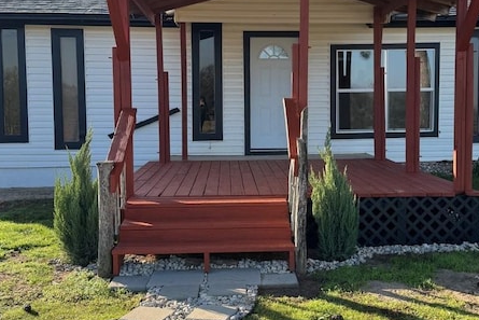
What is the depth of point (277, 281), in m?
4.359
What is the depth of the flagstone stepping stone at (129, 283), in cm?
437.5
